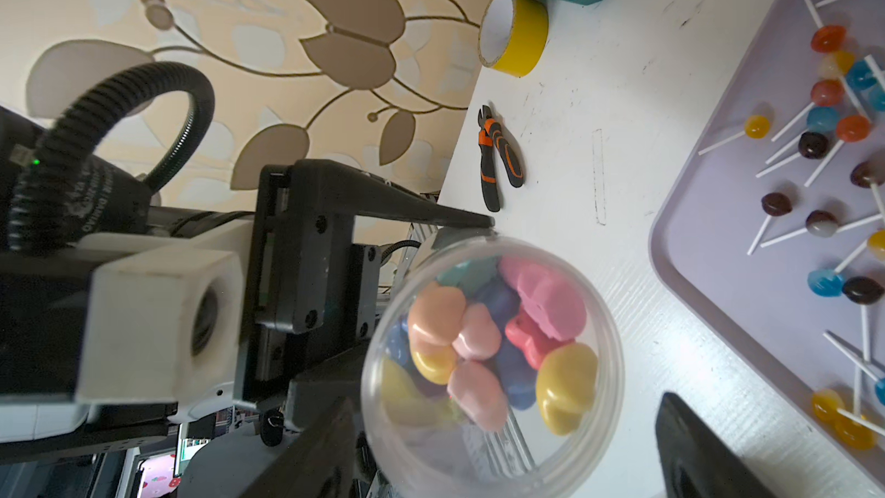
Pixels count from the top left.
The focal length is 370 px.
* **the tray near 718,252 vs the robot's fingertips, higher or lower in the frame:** higher
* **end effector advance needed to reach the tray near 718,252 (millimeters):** 159
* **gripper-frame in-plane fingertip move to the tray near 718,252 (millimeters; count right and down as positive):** 155, 54
